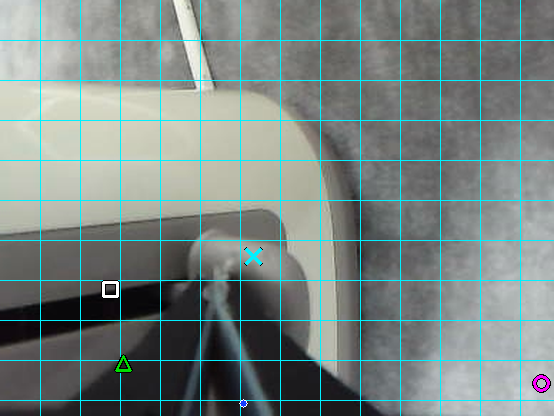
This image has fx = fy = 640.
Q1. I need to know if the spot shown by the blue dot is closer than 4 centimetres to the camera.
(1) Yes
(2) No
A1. 2

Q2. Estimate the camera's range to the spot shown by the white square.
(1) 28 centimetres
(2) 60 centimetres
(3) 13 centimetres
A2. 3

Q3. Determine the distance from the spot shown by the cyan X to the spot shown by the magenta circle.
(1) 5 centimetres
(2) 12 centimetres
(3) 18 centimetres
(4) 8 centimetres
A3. 4

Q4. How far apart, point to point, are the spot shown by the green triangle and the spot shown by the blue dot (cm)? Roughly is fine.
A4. 2 centimetres.

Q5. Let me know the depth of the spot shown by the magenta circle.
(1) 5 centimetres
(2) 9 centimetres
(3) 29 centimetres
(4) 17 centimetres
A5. 4

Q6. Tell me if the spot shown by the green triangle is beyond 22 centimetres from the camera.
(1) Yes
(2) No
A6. 2

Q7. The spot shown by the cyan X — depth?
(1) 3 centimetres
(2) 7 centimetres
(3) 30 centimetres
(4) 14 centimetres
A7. 4

